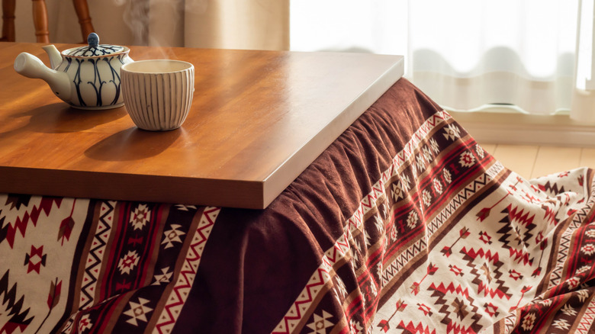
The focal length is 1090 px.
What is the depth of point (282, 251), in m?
1.25
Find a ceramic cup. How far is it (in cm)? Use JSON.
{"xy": [158, 92], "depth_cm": 133.1}
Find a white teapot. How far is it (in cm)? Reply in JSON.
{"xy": [80, 72], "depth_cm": 144.2}
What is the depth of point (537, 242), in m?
1.80
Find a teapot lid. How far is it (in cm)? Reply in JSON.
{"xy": [94, 48], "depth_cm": 145.5}
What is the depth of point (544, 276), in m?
1.70
